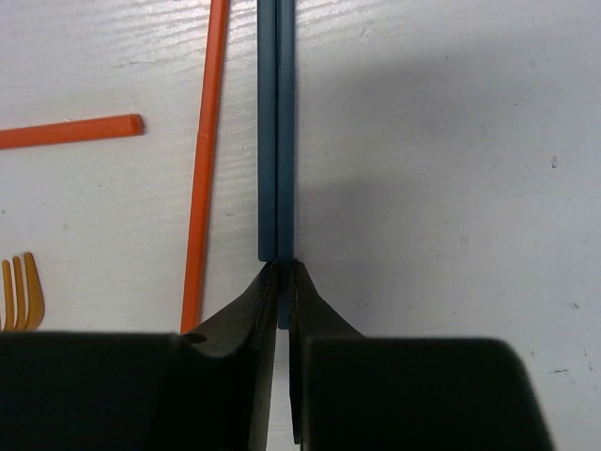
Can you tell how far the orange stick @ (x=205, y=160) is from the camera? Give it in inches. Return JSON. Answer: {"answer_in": 5}
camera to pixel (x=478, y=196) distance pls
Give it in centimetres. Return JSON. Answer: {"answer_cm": 13}
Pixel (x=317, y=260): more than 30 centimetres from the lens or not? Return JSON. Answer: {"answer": false}
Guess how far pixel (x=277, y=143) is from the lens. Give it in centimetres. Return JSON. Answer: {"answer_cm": 13}
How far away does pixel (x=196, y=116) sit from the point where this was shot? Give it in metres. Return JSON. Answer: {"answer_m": 0.13}
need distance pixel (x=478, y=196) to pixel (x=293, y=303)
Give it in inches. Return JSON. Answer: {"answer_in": 3}
